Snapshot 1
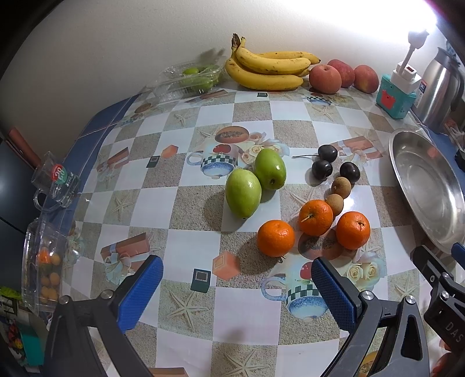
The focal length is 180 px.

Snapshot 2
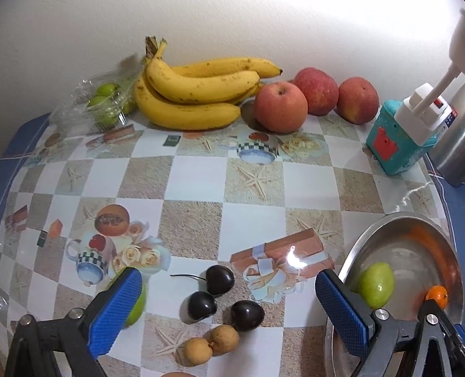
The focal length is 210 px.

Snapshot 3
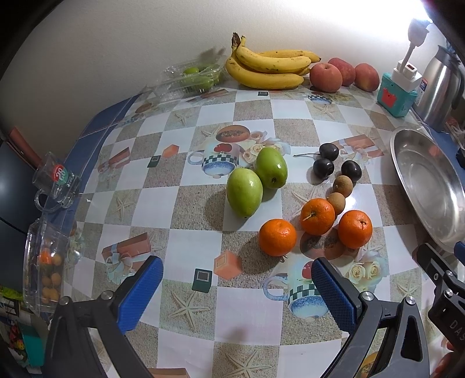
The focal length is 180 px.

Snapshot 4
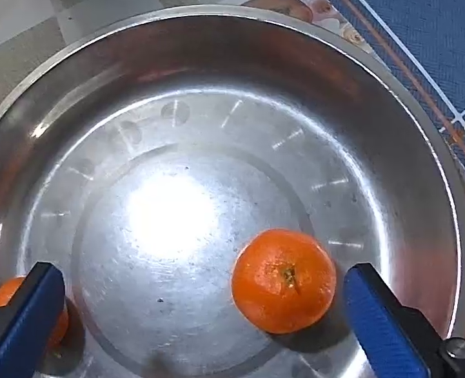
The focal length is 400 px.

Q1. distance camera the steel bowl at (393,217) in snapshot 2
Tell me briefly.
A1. Somewhere near 175 millimetres.

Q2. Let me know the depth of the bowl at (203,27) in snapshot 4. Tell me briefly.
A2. 182 millimetres or so.

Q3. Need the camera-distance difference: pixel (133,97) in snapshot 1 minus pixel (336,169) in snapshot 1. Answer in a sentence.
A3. Depth difference is 225 millimetres.

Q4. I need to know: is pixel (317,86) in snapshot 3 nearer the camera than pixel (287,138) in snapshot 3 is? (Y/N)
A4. N

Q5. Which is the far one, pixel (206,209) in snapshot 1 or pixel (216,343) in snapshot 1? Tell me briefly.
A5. Pixel (206,209) in snapshot 1, I'd say.

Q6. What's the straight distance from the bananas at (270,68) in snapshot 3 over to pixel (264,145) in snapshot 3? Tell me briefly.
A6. Around 194 millimetres.

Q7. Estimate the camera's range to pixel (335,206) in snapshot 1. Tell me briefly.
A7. Around 169 millimetres.

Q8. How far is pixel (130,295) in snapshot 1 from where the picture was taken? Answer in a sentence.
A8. I'd estimate 65 millimetres.

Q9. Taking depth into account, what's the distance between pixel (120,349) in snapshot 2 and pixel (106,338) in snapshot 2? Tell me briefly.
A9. Somewhere around 144 millimetres.

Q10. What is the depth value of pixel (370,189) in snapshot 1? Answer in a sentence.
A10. I'd say 192 millimetres.

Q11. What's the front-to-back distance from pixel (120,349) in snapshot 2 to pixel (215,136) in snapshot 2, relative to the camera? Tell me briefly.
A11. By about 137 millimetres.

